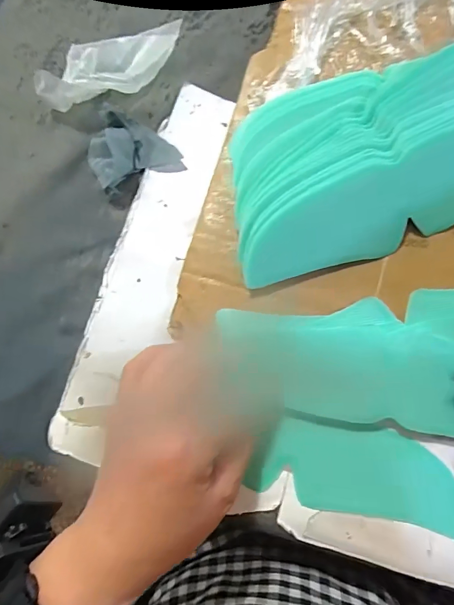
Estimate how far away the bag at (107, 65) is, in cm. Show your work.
Edges: (33, 83), (175, 45)
True size ≈ 12.1 cm
Size in the image = √((175 − 33)² + (83 − 45)²) = 147 px
Focal length ≈ 380 px
Depth = focal length × true size / size in the image = 380 × 12.1 / 147 = 31.3 cm
